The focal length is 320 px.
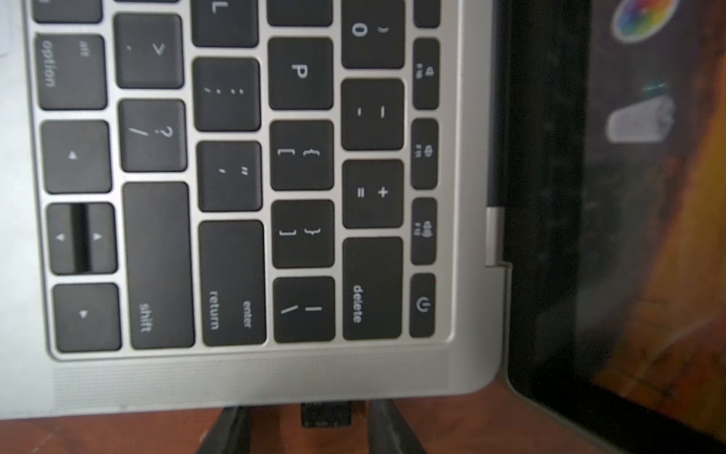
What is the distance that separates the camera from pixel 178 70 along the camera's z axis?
2.94 inches

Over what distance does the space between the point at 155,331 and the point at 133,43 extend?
6.7 centimetres

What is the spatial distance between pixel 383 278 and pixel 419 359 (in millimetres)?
23

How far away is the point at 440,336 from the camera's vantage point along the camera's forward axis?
9.2 centimetres

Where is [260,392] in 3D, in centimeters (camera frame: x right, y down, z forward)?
(-2.7, 4.1, 8.2)

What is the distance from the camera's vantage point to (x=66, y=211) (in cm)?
7.1

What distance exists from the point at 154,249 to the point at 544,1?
0.351 feet

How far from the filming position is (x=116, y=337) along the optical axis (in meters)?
0.073

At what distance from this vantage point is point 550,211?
8.3 cm

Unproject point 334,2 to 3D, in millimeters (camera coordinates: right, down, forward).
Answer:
(-8, -51, 80)

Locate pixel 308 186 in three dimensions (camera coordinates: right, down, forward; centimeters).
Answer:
(-1.5, -1.0, 8.3)

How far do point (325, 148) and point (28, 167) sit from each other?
7.5 centimetres

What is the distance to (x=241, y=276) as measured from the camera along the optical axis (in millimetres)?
79

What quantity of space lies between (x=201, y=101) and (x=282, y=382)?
71 millimetres

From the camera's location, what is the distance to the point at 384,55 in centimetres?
8.5

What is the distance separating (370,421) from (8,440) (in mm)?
109

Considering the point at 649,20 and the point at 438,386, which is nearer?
the point at 649,20

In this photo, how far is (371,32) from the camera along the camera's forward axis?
83 millimetres

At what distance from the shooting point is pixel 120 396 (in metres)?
0.074

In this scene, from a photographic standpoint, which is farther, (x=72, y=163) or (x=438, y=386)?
(x=438, y=386)
